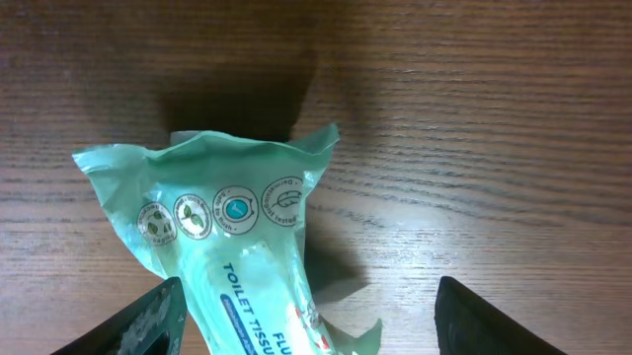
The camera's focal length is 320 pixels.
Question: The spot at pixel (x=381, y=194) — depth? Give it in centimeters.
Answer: 13.2 cm

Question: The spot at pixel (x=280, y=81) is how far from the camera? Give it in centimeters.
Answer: 11.3 cm

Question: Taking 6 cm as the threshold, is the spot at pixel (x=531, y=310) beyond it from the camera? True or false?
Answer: True

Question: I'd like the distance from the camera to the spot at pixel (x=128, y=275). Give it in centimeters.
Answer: 14.9 cm

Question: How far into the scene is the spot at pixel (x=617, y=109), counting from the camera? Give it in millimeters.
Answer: 118 mm

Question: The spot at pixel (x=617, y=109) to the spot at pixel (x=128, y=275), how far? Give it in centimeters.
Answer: 21.4 cm

